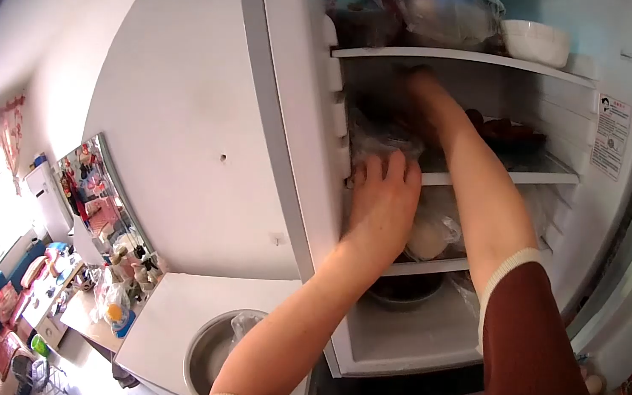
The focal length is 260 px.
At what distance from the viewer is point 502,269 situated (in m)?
0.20

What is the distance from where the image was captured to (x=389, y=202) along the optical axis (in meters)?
0.28

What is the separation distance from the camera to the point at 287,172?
24.5cm

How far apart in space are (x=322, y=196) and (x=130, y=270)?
1.41 m

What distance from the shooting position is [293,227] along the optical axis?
27.6 centimetres

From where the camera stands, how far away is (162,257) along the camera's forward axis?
1.07m

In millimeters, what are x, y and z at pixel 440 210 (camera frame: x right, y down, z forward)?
(194, 18, 377)

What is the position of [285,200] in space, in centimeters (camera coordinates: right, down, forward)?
(-3.0, 0.3, 26.0)

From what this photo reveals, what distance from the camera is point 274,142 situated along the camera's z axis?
0.760 ft

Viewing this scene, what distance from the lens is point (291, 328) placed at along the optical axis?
232 millimetres

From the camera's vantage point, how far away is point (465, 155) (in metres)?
0.28

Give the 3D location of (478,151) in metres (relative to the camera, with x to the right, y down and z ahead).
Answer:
(0.193, -0.061, 0.267)

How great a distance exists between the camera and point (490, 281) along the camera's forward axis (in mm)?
207
